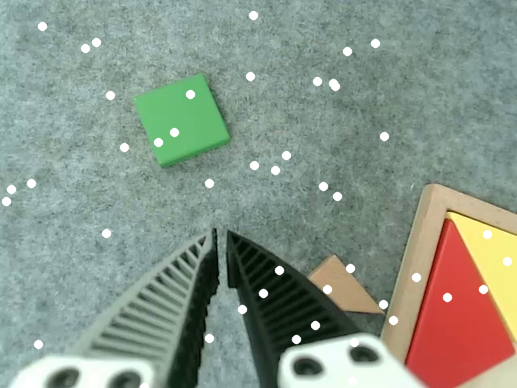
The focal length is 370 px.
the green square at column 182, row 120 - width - 36 millimeters
